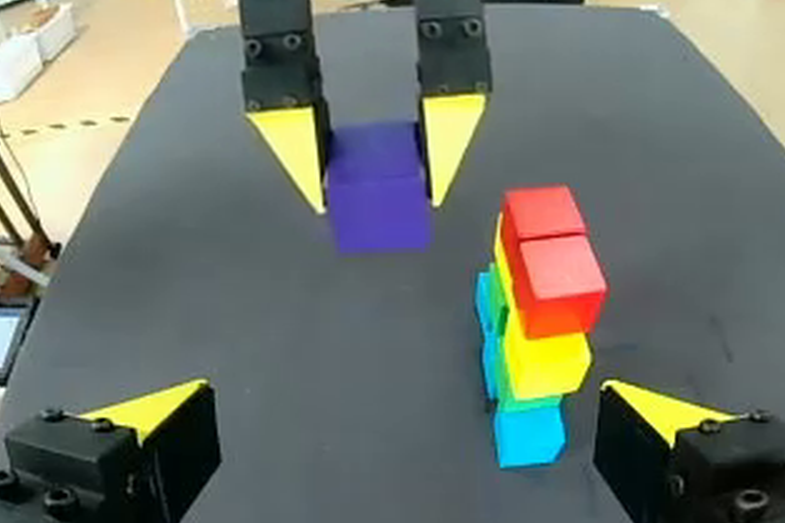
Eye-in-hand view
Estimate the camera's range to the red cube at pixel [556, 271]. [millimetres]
The camera is 204 mm from the red cube at pixel [556, 271].
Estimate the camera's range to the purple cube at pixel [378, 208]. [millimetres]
The camera is 167 mm from the purple cube at pixel [378, 208].
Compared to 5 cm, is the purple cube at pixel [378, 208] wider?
Nope.
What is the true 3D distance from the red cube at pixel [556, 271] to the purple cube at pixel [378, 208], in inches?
It comes to 3.2 in.
